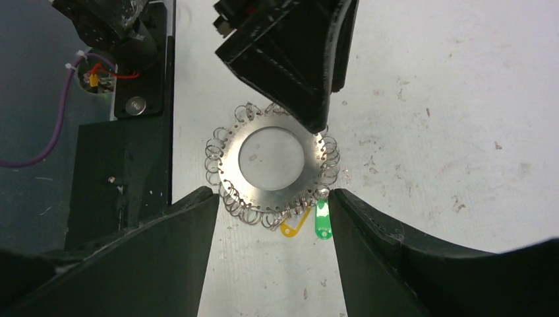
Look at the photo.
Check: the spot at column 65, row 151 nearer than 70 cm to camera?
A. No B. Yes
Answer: B
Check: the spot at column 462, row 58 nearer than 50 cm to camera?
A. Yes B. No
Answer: A
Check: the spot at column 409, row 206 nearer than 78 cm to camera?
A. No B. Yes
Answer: B
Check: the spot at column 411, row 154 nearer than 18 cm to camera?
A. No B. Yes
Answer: A
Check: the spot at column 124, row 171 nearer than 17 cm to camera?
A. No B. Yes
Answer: A
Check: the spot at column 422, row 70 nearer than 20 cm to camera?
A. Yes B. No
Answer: B
